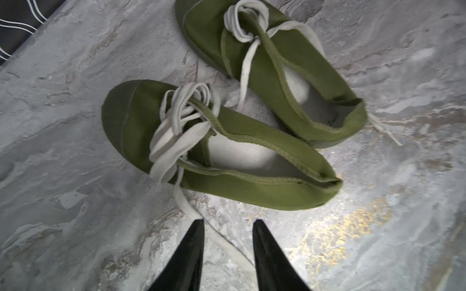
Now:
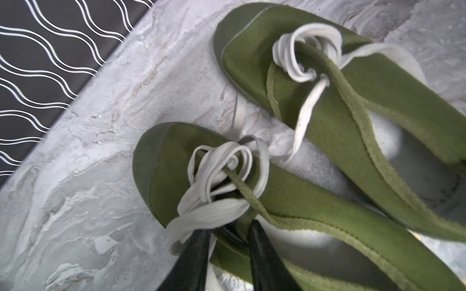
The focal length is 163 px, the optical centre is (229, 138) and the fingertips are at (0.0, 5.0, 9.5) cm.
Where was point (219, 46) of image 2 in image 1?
[180, 13]
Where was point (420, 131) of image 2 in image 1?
[315, 81]
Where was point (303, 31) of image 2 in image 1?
[243, 3]
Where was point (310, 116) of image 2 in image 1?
[249, 67]
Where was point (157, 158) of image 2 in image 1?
[128, 110]
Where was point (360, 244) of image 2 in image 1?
[279, 149]
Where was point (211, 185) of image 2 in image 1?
[181, 115]
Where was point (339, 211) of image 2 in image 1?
[269, 131]
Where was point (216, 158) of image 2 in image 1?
[183, 92]
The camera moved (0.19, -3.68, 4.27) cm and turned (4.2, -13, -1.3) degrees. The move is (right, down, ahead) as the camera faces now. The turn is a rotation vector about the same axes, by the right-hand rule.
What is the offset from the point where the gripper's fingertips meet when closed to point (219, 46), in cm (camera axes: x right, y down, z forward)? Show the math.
In image 1: (180, 13)
Lens distortion: small, but non-square pixels can throw off triangulation
Depth by eye ≈ 17.7 cm
Right of the camera ≈ -1.1 cm
Down from the camera ≈ -9.3 cm
From the fingertips = (right, down, depth) - fingertips = (-1.1, -9.3, 17.7) - (0.0, 5.0, 9.5) = (-1.1, -14.3, 8.2) cm
Would closing now pinch that exact spot? no
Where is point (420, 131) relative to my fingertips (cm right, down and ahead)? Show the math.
In image 1: (315, 81)
Lens distortion: small
Corrected for the turn = (315, 81) rotated by (-4.2, 13, 1.3) degrees = (368, 89)
Disparity in x = 368 - 420 = -52 px
Pixels from centre = 368 - 229 = 139 px
Depth = (focal length × move right - pixels from centre × move ahead) / disparity = (163 × 0.19 - 139 × 4.27) / (-52) = (30.97 - 593.53) / (-52) = -562.56 / (-52) = 10.8 cm
Right of the camera = (x - centre x) × depth / focal length = (420 - 229) × 10.8 / 163 = 12.7 cm
Down from the camera = (y - centre y) × depth / focal length = (131 - 138) × 10.8 / 163 = -0.5 cm
From the fingertips = (right, down, depth) - fingertips = (12.7, -0.5, 10.8) - (0.0, 5.0, 9.5) = (12.7, -5.5, 1.3) cm
Would closing now pinch that exact spot? no
